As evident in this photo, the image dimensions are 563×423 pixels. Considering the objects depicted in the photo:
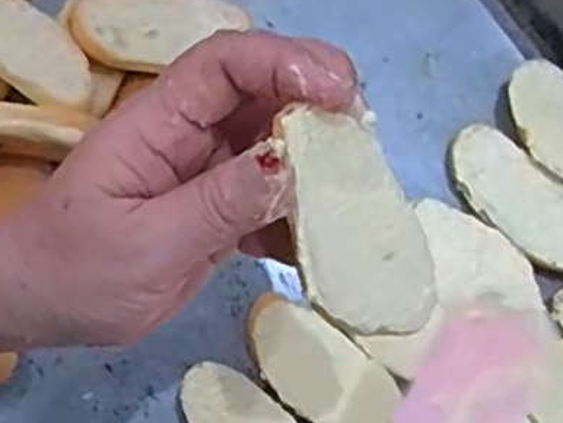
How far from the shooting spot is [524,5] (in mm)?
458

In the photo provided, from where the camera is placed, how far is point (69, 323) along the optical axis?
0.847ft

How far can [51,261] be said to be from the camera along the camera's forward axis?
25.2 centimetres

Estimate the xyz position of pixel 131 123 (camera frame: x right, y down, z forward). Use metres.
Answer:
(-0.045, -0.026, 0.253)

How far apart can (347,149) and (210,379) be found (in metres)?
0.171

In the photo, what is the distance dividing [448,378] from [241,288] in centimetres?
15.1

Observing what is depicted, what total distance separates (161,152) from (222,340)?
18.6cm

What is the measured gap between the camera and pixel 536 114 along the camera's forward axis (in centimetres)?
43.9

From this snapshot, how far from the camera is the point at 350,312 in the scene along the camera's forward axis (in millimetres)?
270

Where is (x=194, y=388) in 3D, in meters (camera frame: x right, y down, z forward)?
(-0.041, 0.082, 0.391)

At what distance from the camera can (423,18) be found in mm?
469

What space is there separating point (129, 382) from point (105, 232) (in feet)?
0.610

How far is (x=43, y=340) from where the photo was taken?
0.895 feet

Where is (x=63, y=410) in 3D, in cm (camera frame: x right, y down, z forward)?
(-10.7, 9.7, 40.5)

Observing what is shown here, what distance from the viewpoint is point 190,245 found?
251 millimetres

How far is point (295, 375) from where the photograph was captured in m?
0.404
